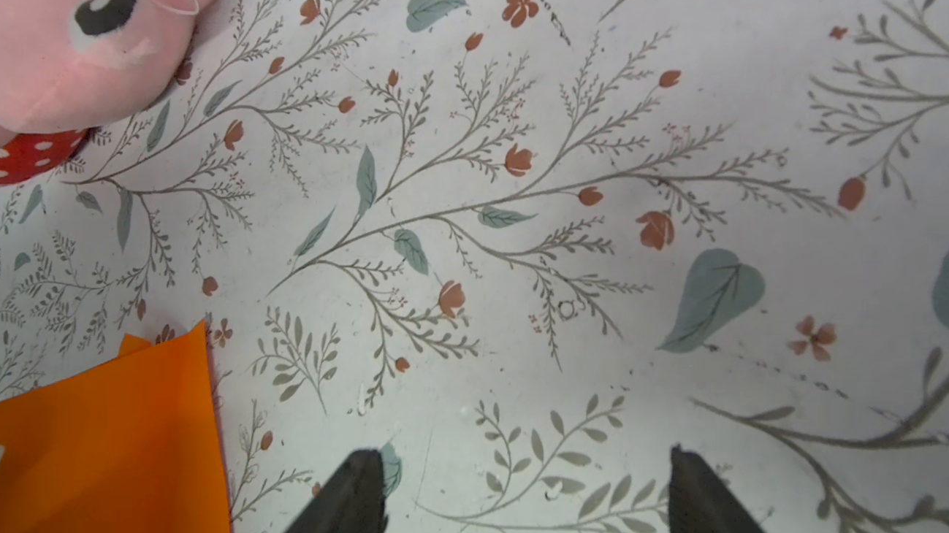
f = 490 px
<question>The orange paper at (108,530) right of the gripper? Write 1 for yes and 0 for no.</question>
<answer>0</answer>
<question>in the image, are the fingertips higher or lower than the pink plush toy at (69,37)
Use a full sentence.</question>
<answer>In the image, the fingertips appear lower than the pink plush toy at (69,37).</answer>
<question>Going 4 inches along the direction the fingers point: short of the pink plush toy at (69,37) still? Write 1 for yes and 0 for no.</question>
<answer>1</answer>
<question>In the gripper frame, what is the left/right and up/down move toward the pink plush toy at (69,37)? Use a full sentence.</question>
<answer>The alignment correction needed for the pink plush toy at (69,37) in gripper coordinates is 8.5 inches to the left and 1.9 inches up.</answer>
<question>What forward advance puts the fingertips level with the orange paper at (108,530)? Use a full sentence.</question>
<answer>Ignoring sideways offset, the orange paper at (108,530) is ahead of the fingertips along the tool axis by 2.4 inches.</answer>
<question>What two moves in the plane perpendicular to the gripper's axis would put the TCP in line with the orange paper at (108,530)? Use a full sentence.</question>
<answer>To center the orange paper at (108,530) on the tool axis, the gripper moves 6.6 inches to the left and 4.5 inches down.</answer>
